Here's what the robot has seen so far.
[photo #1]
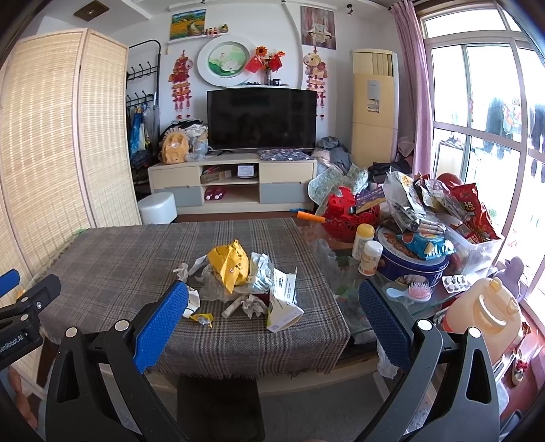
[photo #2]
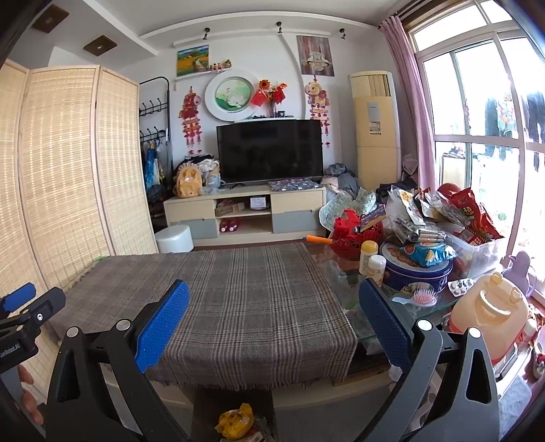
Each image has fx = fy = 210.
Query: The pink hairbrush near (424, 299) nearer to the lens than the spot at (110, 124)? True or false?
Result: True.
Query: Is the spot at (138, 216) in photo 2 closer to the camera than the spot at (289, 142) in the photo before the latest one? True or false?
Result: True.
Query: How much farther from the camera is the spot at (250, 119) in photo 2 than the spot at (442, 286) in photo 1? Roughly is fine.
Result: 1.64 m.
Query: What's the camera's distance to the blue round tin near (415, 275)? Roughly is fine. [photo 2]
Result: About 0.44 m.
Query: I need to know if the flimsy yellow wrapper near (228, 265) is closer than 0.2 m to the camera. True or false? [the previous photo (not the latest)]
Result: False.
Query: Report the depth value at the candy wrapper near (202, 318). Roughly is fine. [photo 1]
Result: About 0.36 m.
